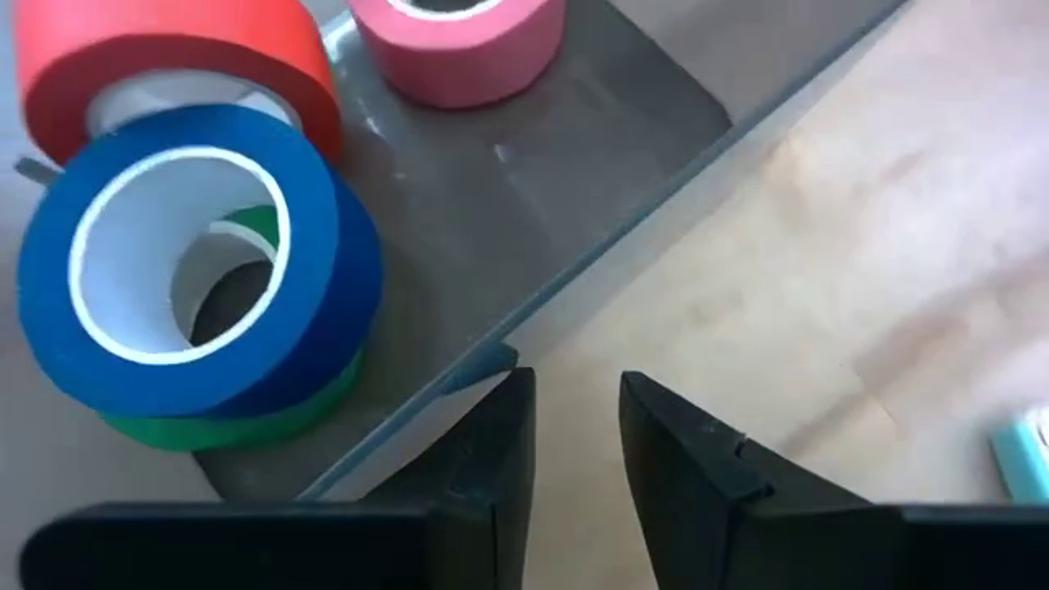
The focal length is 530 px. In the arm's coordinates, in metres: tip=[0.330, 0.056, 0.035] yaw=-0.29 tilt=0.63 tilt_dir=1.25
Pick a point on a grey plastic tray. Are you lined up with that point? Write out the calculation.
Grey plastic tray: at (541, 181)
Where the gripper would land if lowered vertically: (561, 411)
Gap right in the picture ≈ -0.005 m
Gap up in the picture ≈ 0.072 m
Picture right, in the arm's axes = (cos(yaw), sin(yaw)) = (cos(-0.29), sin(-0.29)) = (0.958, -0.286)
Picture up, in the arm's axes = (-sin(yaw), cos(yaw)) = (0.286, 0.958)
Move = gap right * picture right + gap up * picture up = -0.005 * (0.958, -0.286) + 0.072 * (0.286, 0.958) = (0.016, 0.070) m
Target = tip + move = (0.330, 0.056) + (0.016, 0.070) = (0.346, 0.126) m
Length of the move = sqrt(0.016^2 + 0.070^2) = 0.072 m
Lined up (within 0.02 m)? 0.072 >= 0.02, so no
